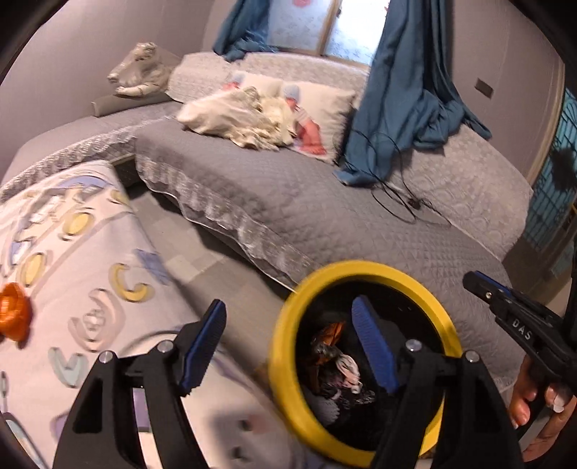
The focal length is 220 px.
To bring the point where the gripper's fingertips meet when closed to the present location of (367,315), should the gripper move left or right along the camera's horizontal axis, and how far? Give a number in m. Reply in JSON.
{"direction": "right", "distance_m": 0.037}

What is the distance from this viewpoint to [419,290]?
293 mm

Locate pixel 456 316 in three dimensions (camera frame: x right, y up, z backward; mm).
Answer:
(448, -190, -447)

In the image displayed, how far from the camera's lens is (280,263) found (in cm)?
65.9

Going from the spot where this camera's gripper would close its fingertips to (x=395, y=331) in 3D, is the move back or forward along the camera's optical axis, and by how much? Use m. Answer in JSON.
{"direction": "back", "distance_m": 0.048}

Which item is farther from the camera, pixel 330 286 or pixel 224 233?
pixel 224 233

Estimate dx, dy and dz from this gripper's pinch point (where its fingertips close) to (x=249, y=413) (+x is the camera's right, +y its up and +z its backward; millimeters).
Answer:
(-30, -93, -1)

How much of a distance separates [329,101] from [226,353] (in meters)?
1.002

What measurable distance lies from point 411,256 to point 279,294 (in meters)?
0.525

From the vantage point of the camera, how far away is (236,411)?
5.00 inches

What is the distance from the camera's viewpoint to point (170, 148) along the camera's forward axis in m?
0.746

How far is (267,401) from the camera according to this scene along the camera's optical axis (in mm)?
161

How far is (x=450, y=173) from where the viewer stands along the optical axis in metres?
0.778

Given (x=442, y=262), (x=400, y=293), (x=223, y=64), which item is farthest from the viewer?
(x=223, y=64)

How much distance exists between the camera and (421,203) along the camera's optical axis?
2.916ft

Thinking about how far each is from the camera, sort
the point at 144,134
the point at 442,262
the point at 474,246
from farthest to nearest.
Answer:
the point at 144,134, the point at 474,246, the point at 442,262

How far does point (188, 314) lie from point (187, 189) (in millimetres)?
681

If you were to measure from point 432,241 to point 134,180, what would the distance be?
5.062ft

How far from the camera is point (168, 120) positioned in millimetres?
948

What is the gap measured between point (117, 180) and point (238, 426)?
43.4cm

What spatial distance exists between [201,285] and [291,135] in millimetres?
739

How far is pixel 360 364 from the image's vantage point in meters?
0.406

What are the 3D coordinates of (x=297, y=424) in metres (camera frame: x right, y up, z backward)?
(0.007, -0.151, -0.142)

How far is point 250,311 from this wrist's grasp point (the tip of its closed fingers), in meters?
0.706

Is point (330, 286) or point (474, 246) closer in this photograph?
point (330, 286)

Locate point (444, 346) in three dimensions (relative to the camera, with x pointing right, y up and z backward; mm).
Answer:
(229, -149, -245)

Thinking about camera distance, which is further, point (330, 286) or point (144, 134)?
point (144, 134)
